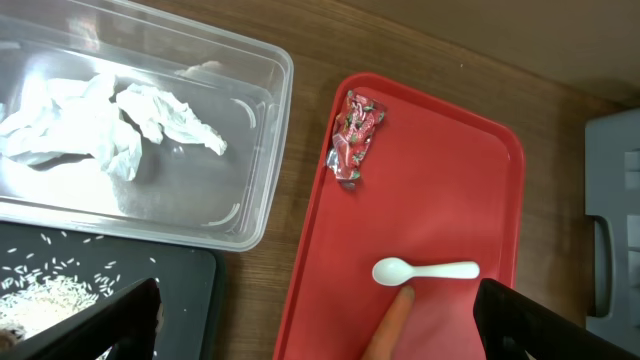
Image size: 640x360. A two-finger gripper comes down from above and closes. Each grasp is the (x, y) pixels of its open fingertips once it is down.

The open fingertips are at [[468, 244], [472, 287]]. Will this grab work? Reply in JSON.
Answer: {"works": false, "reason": "off_balance"}

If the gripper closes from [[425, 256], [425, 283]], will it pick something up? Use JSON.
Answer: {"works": true}

